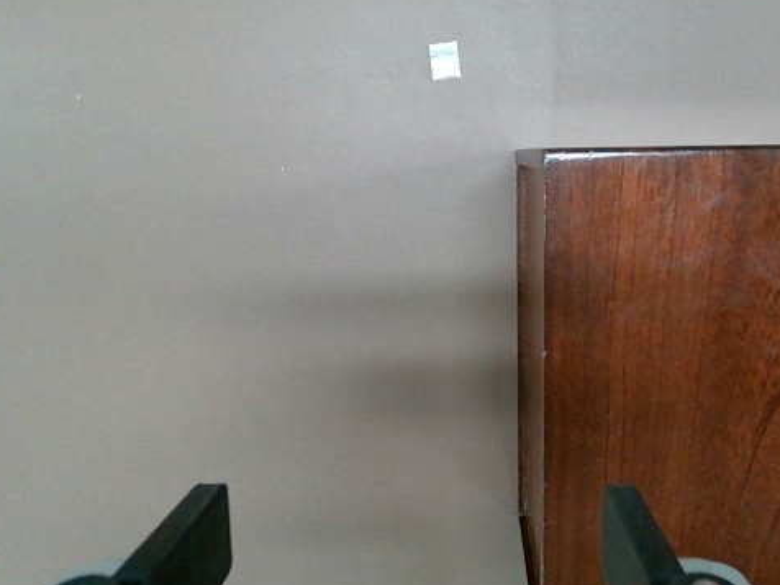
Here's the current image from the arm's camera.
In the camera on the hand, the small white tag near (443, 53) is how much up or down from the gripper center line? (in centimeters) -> Up by 20.2 centimeters.
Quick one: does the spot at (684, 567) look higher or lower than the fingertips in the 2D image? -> Lower.
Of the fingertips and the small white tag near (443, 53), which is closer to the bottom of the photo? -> The fingertips.
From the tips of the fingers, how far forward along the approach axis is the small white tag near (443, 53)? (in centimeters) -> ~38.2 centimeters.
